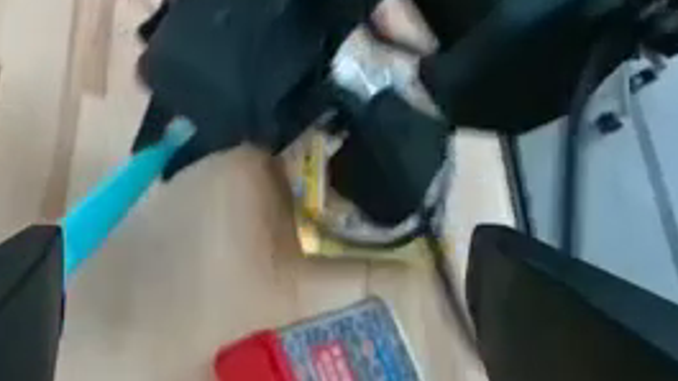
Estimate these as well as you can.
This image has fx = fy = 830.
does the point at x=617, y=60 exceed 520 mm in distance from the camera
Write 1 for yes and 0 for no.
0
Depth difference? the point at x=405, y=359 vs. the point at x=530, y=106. A rough figure will do.
139 mm
what is distance between the point at x=530, y=106 and the point at x=405, y=359
A rough figure will do.
177 mm
